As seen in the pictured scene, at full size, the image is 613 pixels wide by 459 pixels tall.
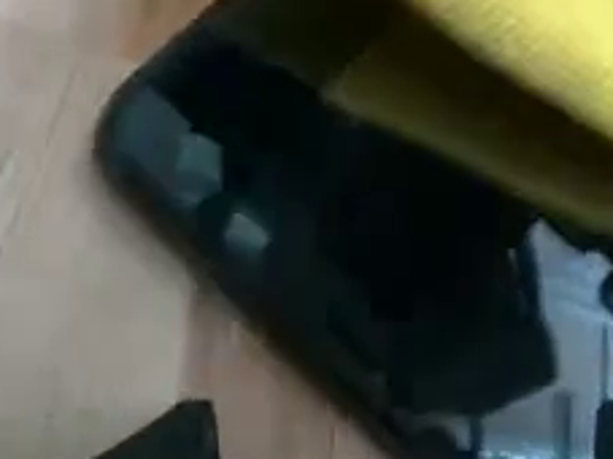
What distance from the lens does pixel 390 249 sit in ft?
0.471

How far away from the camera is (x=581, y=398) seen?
14.6cm

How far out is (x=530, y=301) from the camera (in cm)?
14.9

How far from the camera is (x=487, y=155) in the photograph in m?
0.154

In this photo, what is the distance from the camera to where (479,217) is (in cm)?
15.1

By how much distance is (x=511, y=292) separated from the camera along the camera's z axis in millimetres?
148

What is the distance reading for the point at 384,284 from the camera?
142 millimetres
